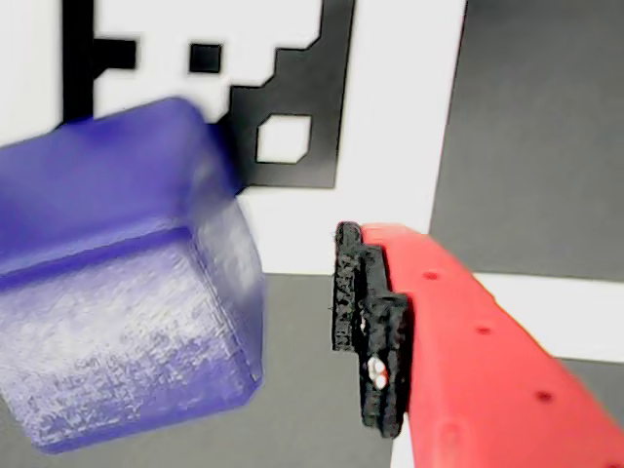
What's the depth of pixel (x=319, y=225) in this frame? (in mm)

Estimated at 144 mm.

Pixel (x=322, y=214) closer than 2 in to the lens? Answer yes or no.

No.

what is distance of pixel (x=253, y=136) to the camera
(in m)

Estimated at 0.136 m.

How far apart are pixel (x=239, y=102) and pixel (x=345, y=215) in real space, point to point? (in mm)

About 34 mm apart.

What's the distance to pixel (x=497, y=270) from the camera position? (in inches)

Looks like 6.2 in.

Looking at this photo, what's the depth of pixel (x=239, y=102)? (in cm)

13.3 cm from the camera.

